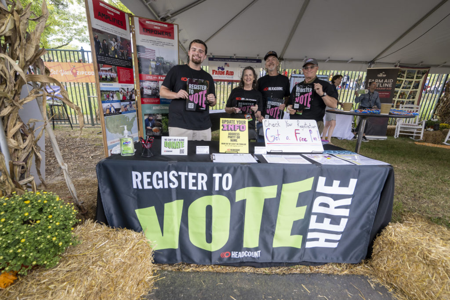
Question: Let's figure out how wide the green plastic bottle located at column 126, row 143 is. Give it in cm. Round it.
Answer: 7 cm.

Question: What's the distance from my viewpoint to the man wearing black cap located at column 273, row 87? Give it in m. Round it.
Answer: 2.37 m.

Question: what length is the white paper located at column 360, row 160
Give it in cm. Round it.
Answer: 36 cm.

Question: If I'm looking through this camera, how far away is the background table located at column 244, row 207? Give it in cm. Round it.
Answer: 143 cm.

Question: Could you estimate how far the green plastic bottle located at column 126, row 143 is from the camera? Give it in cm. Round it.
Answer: 143 cm.

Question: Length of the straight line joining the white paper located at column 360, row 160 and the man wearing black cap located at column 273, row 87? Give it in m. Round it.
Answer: 1.16 m.

